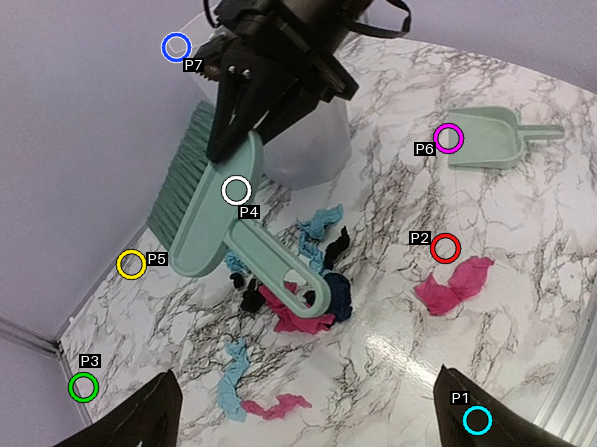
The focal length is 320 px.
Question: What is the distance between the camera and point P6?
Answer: 0.483 m

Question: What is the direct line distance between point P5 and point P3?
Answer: 0.266 m

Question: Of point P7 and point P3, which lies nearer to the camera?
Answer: point P7

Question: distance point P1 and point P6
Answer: 0.509 m

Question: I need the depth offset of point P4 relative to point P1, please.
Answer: 0.127 m

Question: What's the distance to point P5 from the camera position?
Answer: 0.557 m

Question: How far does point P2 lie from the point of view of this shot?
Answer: 0.388 m

